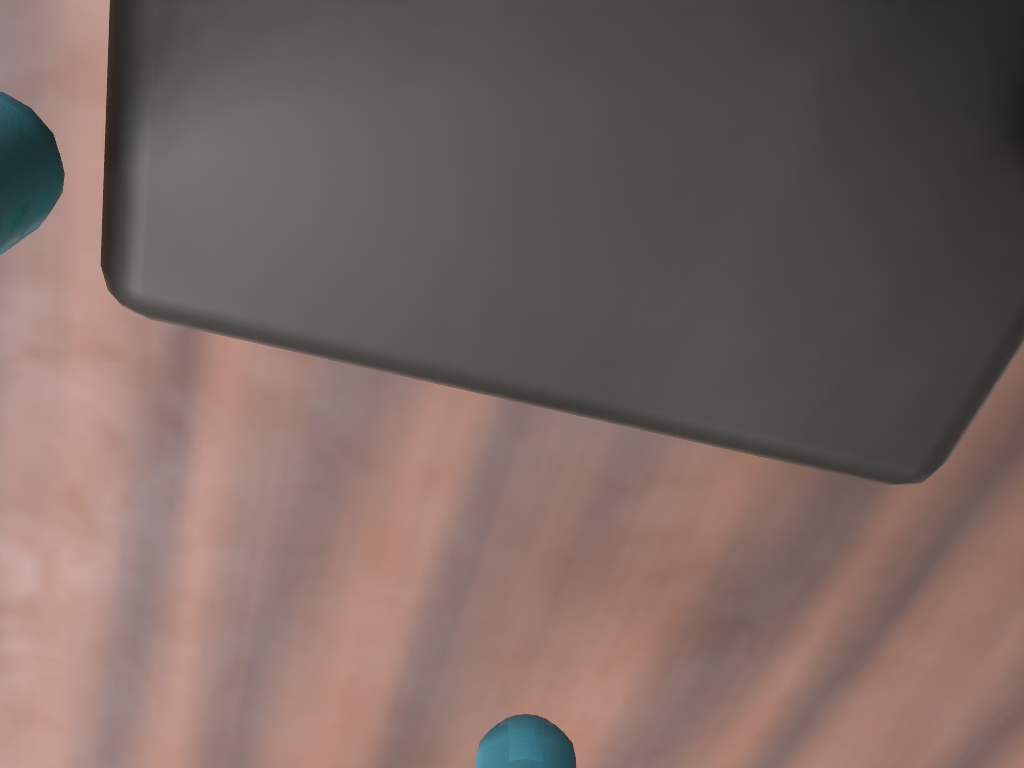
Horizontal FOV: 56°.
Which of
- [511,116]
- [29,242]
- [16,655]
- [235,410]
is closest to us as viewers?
[511,116]

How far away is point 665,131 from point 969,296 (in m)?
0.05

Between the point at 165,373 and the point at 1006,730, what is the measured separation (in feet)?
0.87

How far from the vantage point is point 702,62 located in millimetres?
112

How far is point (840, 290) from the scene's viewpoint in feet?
0.42

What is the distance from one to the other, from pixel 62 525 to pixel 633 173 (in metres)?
0.20

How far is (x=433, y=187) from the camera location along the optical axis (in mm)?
121

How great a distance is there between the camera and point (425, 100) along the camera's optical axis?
0.12 meters

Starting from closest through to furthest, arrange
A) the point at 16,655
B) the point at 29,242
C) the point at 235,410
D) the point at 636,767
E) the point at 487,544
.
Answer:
the point at 29,242 → the point at 235,410 → the point at 487,544 → the point at 16,655 → the point at 636,767

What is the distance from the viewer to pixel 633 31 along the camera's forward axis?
110 millimetres

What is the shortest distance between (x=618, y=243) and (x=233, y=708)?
0.23 m

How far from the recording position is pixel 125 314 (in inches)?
8.55

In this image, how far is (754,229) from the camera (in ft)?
0.41

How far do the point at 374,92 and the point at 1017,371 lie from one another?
0.17 meters

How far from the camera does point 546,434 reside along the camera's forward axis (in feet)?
0.77

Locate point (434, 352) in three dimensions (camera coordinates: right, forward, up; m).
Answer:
(-0.011, 0.134, 0.004)

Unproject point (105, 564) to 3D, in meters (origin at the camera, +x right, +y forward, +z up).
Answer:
(-0.109, 0.259, -0.049)

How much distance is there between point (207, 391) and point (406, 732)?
0.434 ft

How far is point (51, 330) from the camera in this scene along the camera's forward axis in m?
0.22

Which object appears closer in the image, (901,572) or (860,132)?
(860,132)

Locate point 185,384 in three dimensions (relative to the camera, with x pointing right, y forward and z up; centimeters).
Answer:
(-7.7, 22.7, 0.0)

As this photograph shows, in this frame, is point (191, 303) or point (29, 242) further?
point (29, 242)
